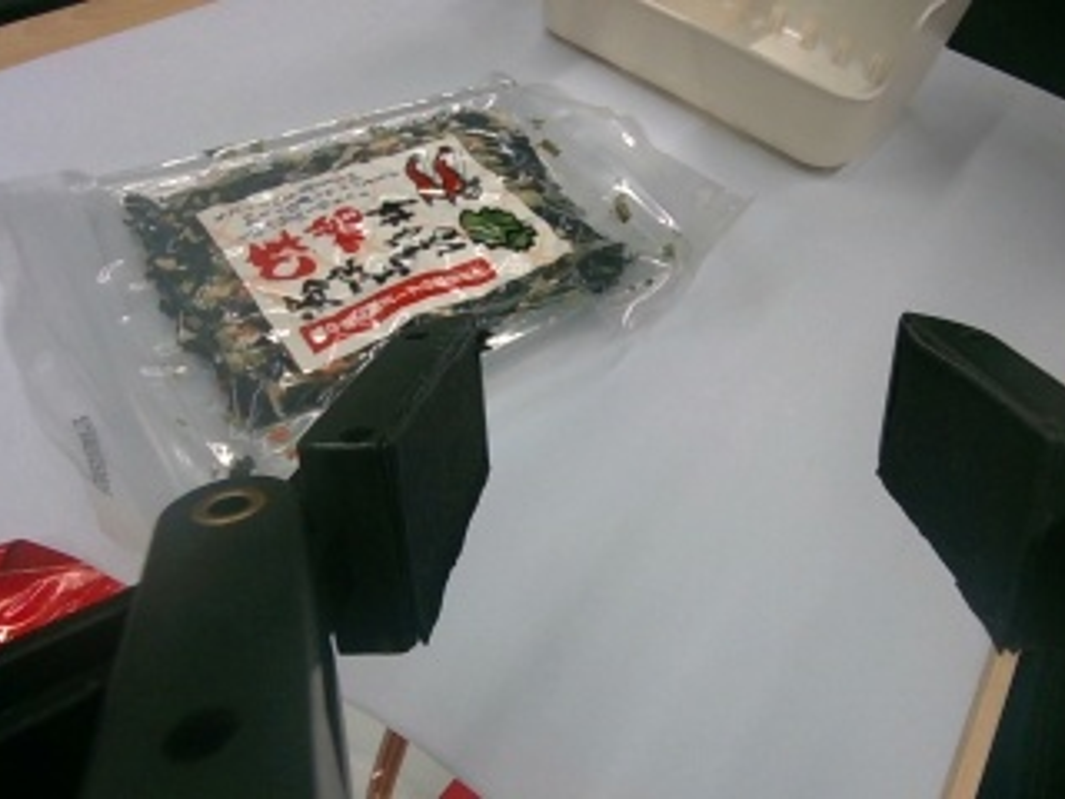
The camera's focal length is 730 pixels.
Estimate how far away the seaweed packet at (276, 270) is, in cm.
30.5
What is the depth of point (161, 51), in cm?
37.4
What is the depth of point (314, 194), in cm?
30.8
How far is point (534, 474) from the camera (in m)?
0.261
